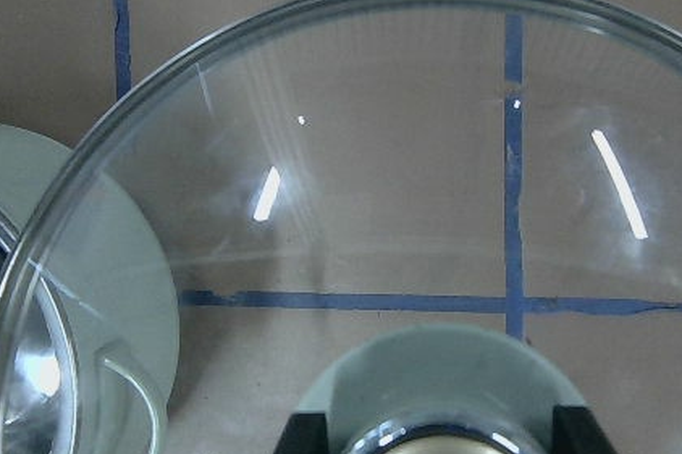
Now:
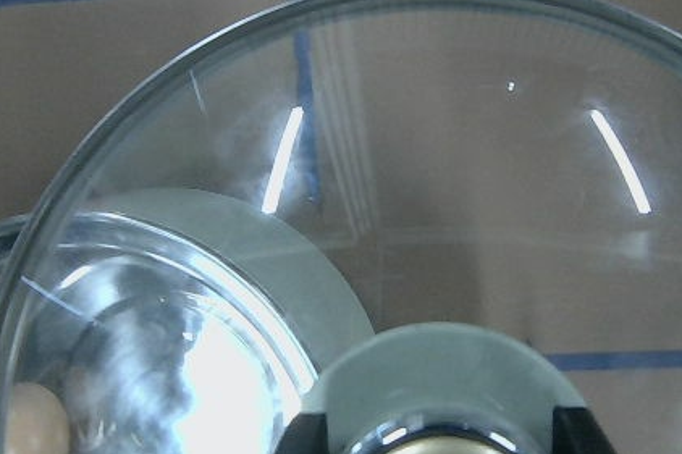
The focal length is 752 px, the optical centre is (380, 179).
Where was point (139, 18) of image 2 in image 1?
out of view
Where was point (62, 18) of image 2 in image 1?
out of view
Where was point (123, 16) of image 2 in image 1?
out of view
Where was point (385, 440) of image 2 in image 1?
moved
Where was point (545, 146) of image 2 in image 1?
[342, 102]
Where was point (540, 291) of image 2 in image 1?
[331, 237]
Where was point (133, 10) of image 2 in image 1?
out of view
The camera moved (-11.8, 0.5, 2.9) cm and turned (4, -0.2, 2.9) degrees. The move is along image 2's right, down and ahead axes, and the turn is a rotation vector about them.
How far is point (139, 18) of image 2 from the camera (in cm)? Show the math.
Same point in image 1: out of view, so can't triangulate
Depth by eye ≈ 45.9 cm
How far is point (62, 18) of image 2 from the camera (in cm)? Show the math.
Same point in image 1: out of view, so can't triangulate
Depth by eye ≈ 46.6 cm
